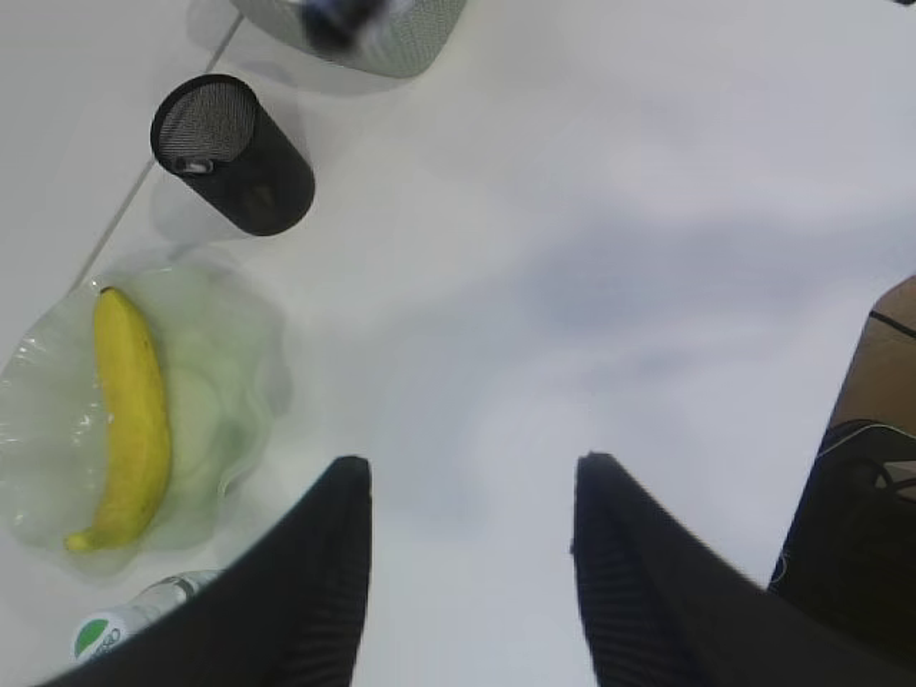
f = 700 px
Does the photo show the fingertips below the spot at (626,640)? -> no
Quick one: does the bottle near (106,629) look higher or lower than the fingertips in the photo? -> lower
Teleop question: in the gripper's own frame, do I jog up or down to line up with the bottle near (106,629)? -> down
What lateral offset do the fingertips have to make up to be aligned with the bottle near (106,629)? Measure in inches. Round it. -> left: 6 in
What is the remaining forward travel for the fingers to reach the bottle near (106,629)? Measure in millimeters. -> approx. 151 mm
